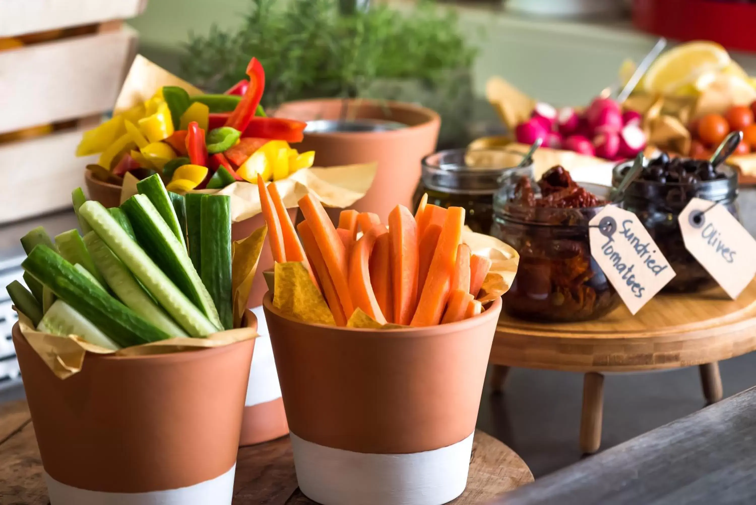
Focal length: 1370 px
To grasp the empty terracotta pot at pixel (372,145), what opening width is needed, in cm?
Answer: The empty terracotta pot at pixel (372,145): about 11.5 cm.
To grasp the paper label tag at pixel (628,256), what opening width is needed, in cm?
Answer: The paper label tag at pixel (628,256): about 3.9 cm.
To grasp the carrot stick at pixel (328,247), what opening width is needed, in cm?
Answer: The carrot stick at pixel (328,247): about 1.3 cm.
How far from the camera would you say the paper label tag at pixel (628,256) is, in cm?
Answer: About 91.7 cm from the camera.
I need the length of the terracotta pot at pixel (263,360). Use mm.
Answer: It comes to about 138 mm.
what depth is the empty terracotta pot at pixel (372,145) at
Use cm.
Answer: Close to 102.8 cm.
